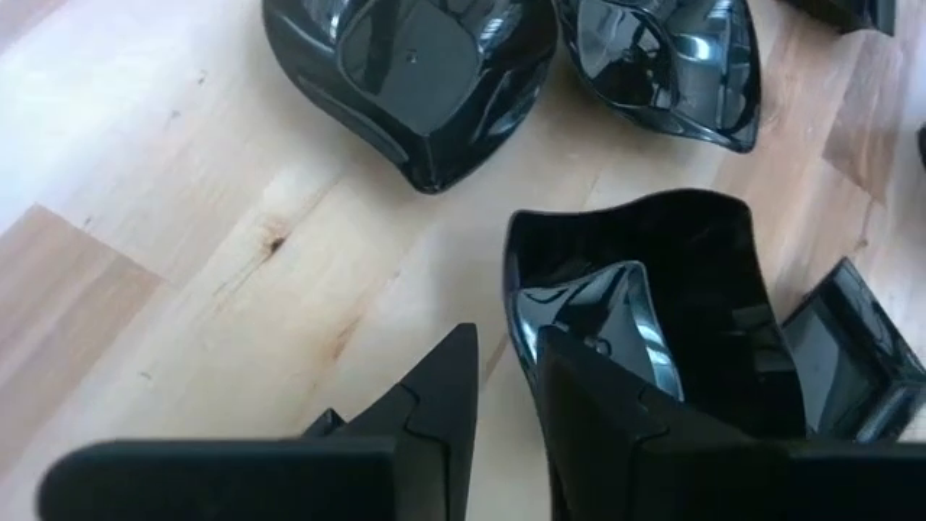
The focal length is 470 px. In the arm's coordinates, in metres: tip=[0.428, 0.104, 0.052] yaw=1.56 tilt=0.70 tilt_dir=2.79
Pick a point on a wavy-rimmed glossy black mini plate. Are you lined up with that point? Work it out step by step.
Wavy-rimmed glossy black mini plate: at (663, 55)
Spot straight below the gripper: (457, 360)
Offset right in the picture: about 0.071 m
Offset up in the picture: about 0.110 m
Picture right, in the arm's axes = (cos(yaw), sin(yaw)) = (cos(1.56), sin(1.56)) = (0.011, 1.000)
Picture up, in the arm's axes = (-sin(yaw), cos(yaw)) = (-1.000, 0.011)
Move = offset right * picture right + offset up * picture up = 0.071 * (0.011, 1.000) + 0.110 * (-1.000, 0.011) = (-0.109, 0.072) m
Goal = tip + move = (0.428, 0.104) + (-0.109, 0.072) = (0.319, 0.176) m
Distance to move = sqrt((-0.109)^2 + 0.072^2) = 0.131 m
Lined up (within 0.02 m)? 0.131 >= 0.02, so no
